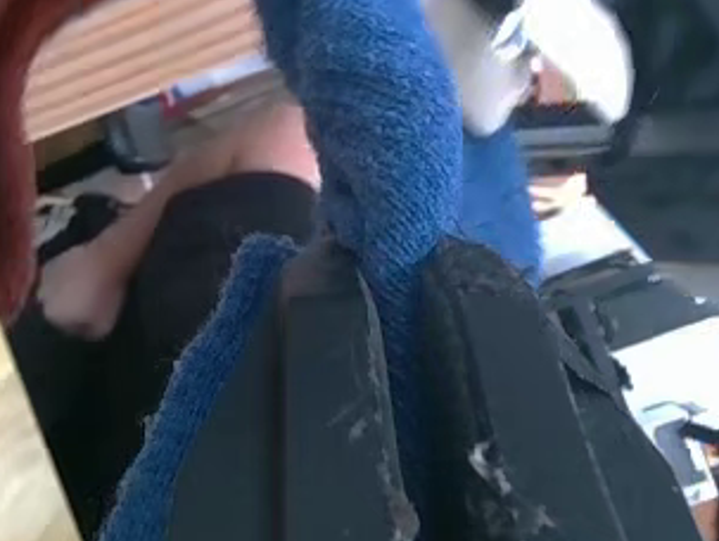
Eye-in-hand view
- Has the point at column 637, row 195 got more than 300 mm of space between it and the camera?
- no
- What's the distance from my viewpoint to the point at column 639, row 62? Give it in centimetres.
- 13.6 cm
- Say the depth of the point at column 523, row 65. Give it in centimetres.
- 10.9 cm
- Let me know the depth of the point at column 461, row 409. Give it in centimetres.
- 6.9 cm
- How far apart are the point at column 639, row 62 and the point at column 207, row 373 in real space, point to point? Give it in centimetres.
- 8.3 cm
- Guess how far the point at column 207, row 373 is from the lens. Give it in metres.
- 0.088 m
